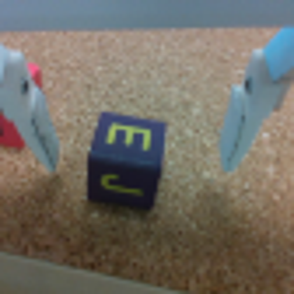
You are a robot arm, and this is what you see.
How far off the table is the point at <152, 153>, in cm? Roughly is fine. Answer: About 3 cm.
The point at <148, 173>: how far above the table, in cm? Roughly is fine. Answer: About 3 cm.
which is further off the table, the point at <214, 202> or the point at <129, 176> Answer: The point at <129, 176>.
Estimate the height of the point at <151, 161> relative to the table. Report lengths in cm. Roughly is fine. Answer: About 3 cm.
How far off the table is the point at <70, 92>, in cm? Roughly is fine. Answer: About 0 cm.
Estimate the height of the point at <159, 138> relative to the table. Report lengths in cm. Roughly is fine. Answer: About 3 cm.
